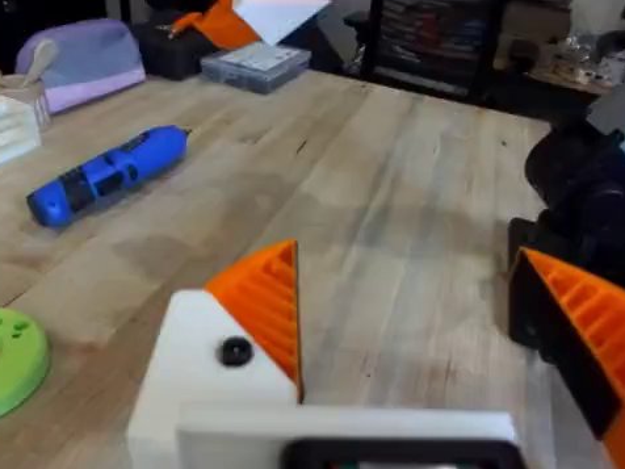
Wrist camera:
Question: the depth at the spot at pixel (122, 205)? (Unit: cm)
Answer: roughly 49.8 centimetres

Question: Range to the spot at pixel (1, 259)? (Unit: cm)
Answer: roughly 41.1 centimetres

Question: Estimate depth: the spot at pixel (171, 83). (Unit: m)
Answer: roughly 0.808 metres

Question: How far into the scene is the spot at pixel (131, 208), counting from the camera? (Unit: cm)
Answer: roughly 49.8 centimetres

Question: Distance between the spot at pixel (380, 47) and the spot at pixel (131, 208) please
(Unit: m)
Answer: roughly 1.460 metres

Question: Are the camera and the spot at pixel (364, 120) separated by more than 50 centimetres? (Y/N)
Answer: Y

